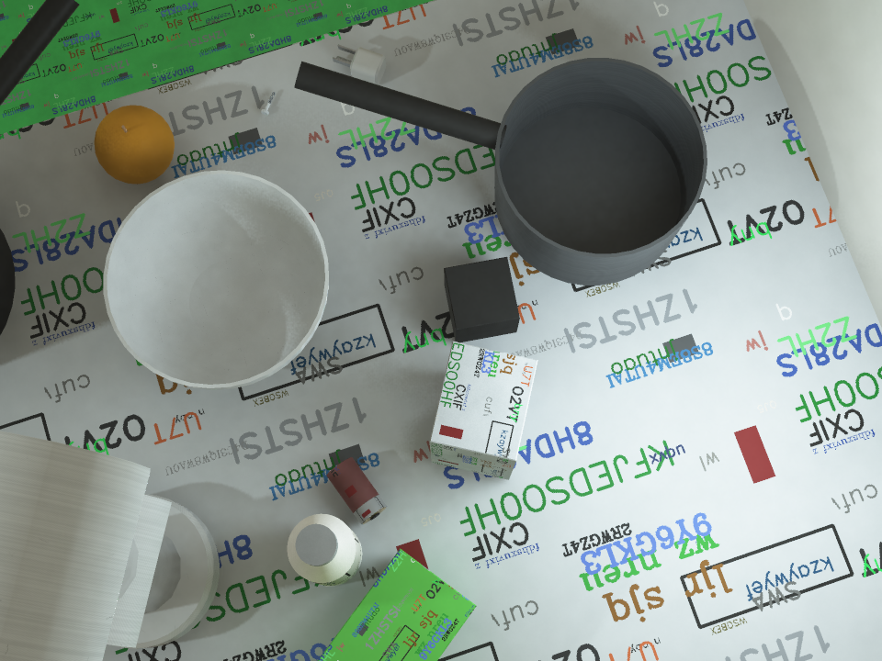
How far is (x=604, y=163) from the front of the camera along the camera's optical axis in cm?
114.3

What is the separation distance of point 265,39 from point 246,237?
91.9 cm

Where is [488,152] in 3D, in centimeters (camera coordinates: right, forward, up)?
(4.2, 115.0, 15.6)

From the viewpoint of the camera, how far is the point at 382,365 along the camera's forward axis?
110.8cm

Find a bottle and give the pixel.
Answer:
[324,550]

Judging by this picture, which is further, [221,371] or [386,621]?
[221,371]

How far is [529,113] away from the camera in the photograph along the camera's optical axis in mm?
1118

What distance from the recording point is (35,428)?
1.097 m

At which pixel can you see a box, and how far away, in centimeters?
(481, 410), 97.3 centimeters

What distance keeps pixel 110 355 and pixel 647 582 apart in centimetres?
48.7

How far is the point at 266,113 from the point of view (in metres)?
1.153

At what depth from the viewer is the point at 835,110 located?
106.2 centimetres

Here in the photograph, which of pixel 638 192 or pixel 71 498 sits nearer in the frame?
pixel 71 498

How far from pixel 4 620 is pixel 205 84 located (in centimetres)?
68.0

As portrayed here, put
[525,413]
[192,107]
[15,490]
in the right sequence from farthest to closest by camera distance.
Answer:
[192,107], [525,413], [15,490]

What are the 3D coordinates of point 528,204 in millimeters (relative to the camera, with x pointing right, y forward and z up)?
(76, 1135, 110)

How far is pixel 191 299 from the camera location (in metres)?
1.117

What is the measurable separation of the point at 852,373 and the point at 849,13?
11.92 inches

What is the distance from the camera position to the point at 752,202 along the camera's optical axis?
3.734 ft
